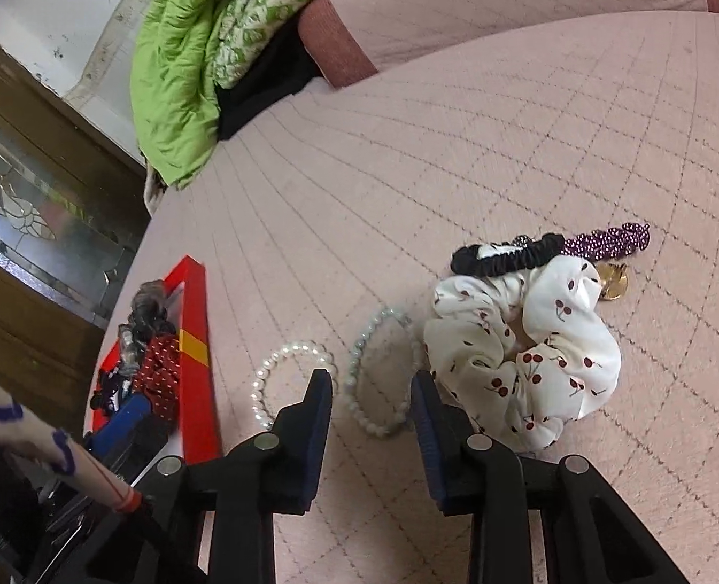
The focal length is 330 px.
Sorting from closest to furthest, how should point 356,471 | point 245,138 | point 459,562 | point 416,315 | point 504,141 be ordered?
1. point 459,562
2. point 356,471
3. point 416,315
4. point 504,141
5. point 245,138

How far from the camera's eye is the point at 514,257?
128 mm

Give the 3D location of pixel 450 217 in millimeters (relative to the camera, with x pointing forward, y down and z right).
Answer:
(200, -47, 58)

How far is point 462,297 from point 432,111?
8.64 inches

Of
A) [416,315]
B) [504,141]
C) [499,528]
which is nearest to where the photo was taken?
[499,528]

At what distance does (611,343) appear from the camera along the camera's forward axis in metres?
0.091

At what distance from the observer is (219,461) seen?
0.230 ft

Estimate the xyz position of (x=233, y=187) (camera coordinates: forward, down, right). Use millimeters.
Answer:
(445, -154, -187)

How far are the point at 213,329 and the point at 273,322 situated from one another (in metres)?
0.086

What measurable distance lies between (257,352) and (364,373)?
0.323 feet

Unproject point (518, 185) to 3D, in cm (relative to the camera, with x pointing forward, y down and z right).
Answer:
(18.3, -6.8, 10.0)

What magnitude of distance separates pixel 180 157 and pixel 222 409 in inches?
21.73

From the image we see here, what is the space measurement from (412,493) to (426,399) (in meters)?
0.071

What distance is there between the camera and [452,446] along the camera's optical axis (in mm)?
75

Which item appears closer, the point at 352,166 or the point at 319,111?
the point at 352,166

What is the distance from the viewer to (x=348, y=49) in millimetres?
411

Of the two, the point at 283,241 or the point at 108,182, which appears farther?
the point at 108,182

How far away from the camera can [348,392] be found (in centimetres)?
18.0

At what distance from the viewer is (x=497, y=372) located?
0.112 meters

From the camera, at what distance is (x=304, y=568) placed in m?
0.129

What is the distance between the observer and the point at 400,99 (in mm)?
319
